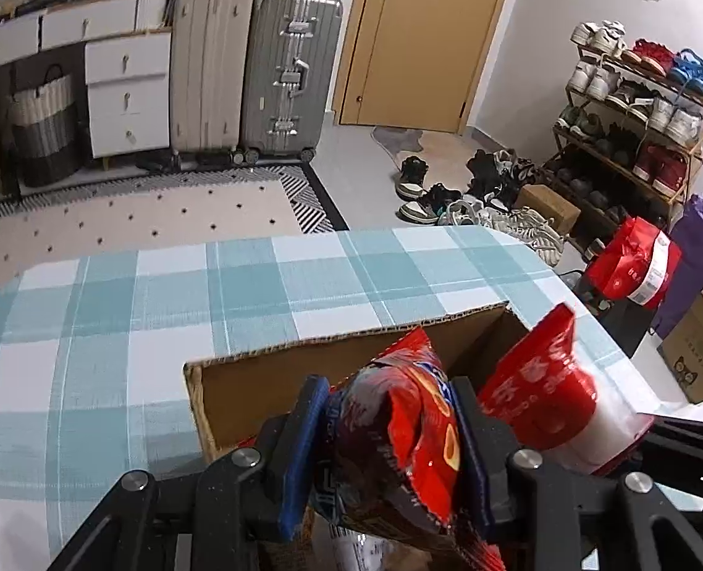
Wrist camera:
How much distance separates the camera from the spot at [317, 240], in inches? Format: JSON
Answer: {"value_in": 16.8}
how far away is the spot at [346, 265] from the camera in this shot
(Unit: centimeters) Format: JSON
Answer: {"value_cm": 40.1}
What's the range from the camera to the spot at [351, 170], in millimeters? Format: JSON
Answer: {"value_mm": 1611}
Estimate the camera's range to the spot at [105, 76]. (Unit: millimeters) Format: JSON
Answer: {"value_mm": 1041}
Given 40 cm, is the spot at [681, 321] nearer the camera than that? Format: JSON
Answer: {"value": false}
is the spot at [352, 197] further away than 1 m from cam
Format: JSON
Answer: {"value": true}
